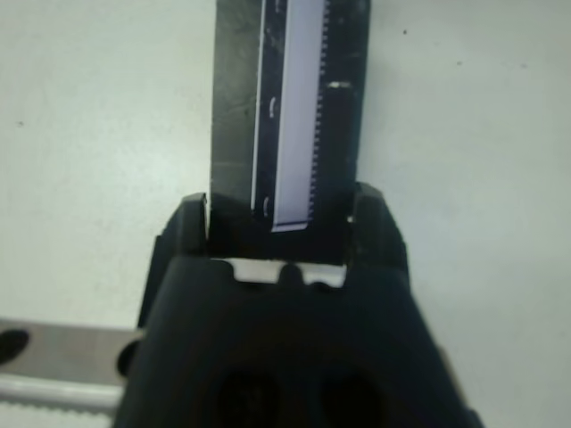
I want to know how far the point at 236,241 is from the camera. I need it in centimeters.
9.8 cm, roughly.
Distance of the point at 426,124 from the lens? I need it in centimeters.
Close to 12.4 cm.
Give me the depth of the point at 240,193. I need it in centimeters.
The camera is 9.5 cm from the point at 240,193.
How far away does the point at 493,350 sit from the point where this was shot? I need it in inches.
Depth: 4.4 in.
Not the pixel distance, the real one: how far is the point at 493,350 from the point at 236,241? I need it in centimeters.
Looks like 12.2 cm.
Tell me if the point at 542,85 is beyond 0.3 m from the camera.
No.
